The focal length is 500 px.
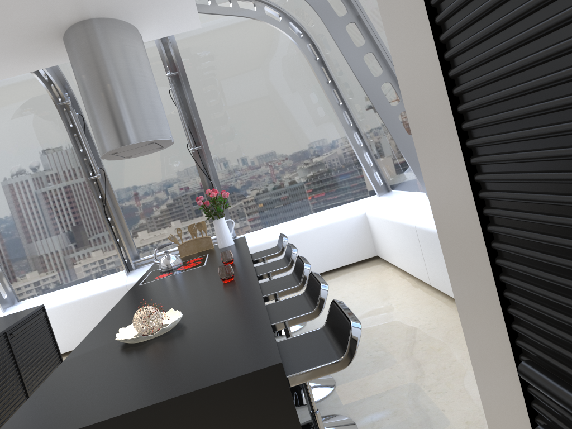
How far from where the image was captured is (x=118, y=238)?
6.23 meters

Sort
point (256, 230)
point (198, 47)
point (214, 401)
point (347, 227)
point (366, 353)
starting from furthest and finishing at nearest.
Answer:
point (256, 230) → point (347, 227) → point (198, 47) → point (366, 353) → point (214, 401)

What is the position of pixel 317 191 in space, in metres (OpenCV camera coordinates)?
(0.41, -0.31, 6.58)

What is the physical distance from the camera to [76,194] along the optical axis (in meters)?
6.01

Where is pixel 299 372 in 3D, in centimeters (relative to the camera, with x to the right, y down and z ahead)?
(5, 56, 176)

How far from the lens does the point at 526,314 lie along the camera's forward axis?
2.74 feet

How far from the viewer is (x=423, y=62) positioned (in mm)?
956

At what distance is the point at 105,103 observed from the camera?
3.71 metres

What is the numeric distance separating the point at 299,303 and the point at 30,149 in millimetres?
4518

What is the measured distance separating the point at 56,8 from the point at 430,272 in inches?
141

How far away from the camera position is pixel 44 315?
15.0ft

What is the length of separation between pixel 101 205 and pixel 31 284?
150cm

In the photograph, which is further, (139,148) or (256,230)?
(256,230)

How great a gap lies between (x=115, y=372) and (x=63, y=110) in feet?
14.7

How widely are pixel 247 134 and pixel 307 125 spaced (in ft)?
2.51

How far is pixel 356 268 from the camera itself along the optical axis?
20.1 ft

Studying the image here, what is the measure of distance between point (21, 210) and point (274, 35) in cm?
367

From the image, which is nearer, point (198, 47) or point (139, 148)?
point (139, 148)

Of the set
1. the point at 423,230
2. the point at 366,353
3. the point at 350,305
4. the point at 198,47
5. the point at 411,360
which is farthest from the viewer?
the point at 198,47

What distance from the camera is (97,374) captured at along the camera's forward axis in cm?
203

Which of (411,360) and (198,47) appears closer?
(411,360)

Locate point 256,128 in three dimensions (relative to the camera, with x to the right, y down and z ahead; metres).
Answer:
(-0.36, -1.07, 6.15)

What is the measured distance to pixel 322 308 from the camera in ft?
7.93
